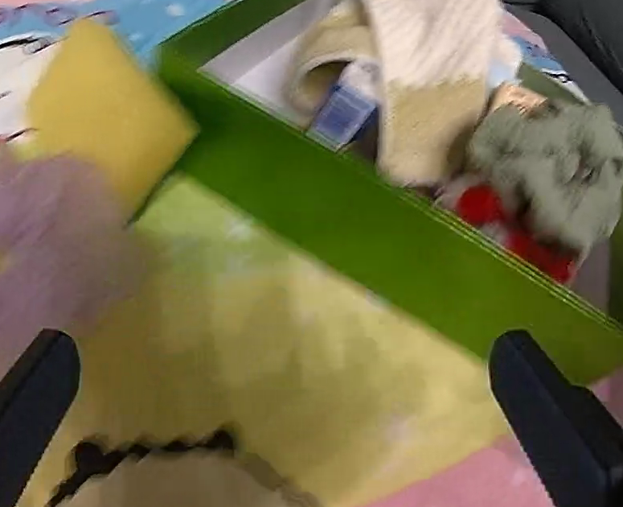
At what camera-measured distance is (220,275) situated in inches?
8.97

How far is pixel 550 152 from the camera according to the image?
0.182 m

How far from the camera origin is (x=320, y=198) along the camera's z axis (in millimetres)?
214

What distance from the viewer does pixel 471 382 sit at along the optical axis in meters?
0.237

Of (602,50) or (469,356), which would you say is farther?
(602,50)

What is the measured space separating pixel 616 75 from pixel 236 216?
0.710 m

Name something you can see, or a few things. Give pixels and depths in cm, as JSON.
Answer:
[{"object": "yellow sponge", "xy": [104, 119], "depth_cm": 18.7}, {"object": "green box", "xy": [370, 224], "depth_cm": 21.1}, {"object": "grey-green cloth", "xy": [555, 159], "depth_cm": 18.2}]

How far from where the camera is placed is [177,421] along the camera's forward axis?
0.604ft

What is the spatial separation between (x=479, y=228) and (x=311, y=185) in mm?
74

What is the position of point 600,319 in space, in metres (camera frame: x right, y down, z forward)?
(0.125, 0.032, 0.187)

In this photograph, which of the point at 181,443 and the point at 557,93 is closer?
the point at 181,443

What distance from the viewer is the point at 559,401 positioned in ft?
0.268

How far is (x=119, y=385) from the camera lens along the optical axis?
18.3cm

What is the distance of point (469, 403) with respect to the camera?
0.753 ft

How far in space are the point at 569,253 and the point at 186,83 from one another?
7.25 inches

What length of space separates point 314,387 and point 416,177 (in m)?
0.107

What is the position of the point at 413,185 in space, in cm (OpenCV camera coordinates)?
(5.0, -3.2, 23.4)

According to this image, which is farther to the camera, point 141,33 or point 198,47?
point 141,33
